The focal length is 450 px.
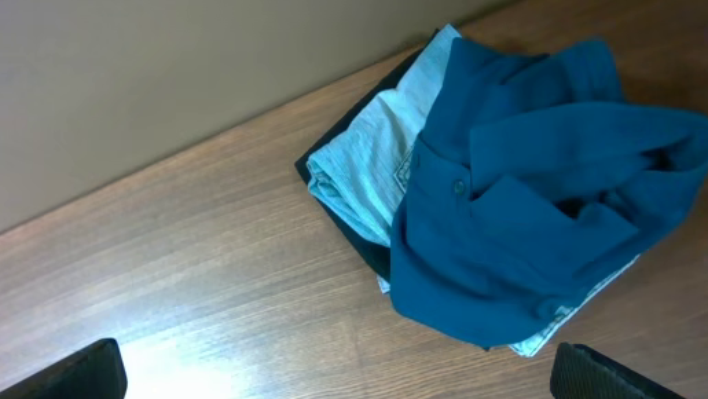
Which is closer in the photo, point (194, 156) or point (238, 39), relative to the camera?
point (238, 39)

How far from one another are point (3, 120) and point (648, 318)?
0.661 m

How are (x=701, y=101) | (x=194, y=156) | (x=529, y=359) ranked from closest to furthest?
(x=529, y=359) < (x=701, y=101) < (x=194, y=156)

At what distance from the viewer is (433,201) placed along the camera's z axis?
0.368m

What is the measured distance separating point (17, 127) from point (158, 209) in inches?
7.15

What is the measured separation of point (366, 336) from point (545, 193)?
23.8 cm

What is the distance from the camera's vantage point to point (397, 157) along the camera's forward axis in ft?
1.524

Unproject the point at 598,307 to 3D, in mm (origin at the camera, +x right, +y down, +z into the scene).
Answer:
(228, 101, 416)

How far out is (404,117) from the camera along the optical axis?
0.481m

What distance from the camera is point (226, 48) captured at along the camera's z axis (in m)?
0.466

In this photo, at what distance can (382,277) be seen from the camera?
0.448 m

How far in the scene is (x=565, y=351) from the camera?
0.302 feet

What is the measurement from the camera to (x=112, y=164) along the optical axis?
59.0 cm

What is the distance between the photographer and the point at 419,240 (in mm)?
385

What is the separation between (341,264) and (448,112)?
21.4cm

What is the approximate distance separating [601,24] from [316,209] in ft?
1.265

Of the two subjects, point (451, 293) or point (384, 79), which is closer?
point (451, 293)

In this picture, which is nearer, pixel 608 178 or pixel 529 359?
pixel 608 178

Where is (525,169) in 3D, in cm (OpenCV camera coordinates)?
(12.5, -2.1, 32.4)

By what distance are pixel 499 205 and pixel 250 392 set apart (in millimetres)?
340

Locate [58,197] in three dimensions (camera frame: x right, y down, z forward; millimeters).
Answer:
(-419, -3, 621)

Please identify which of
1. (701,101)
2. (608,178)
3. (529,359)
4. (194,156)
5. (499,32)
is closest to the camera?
(608,178)

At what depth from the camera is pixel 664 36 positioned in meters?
0.479
